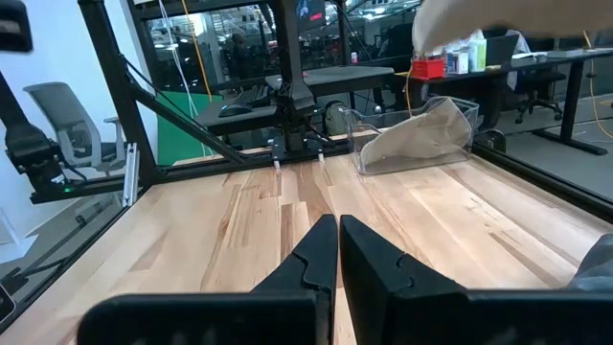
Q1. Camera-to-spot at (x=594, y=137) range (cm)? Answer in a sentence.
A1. In camera coordinates, the spot at (x=594, y=137) has a depth of 309 cm.

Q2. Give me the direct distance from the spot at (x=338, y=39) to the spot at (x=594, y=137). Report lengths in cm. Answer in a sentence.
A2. Measured point to point, the spot at (x=338, y=39) and the spot at (x=594, y=137) are 306 cm apart.

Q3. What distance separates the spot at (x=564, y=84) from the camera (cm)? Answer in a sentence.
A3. The estimated depth of the spot at (x=564, y=84) from the camera is 356 cm.

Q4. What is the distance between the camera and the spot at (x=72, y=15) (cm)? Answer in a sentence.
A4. The spot at (x=72, y=15) lies at roughly 286 cm from the camera.

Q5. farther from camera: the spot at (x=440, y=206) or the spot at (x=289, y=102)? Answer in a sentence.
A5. Of the spot at (x=440, y=206) and the spot at (x=289, y=102), the one farther from the camera is the spot at (x=289, y=102).

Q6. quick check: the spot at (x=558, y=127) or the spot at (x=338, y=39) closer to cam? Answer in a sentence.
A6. In the comparison between the spot at (x=558, y=127) and the spot at (x=338, y=39), the closer to the camera is the spot at (x=338, y=39).

